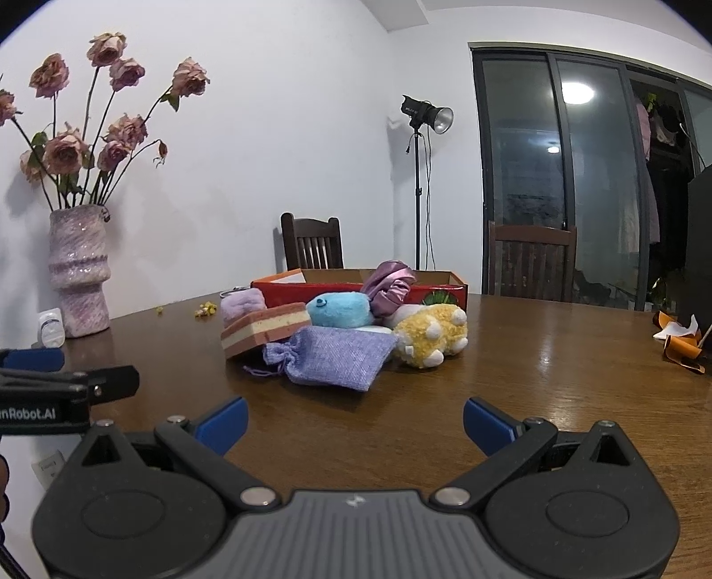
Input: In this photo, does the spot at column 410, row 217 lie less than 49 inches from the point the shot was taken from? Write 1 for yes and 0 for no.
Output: 0
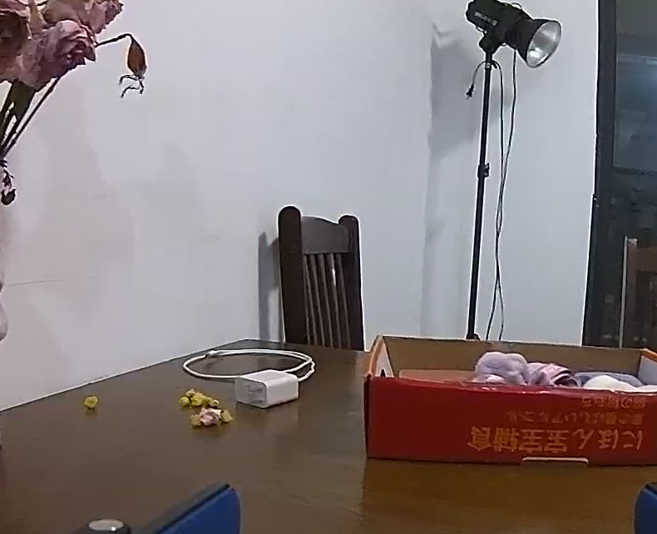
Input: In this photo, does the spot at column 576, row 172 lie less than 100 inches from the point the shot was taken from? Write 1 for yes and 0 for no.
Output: 1
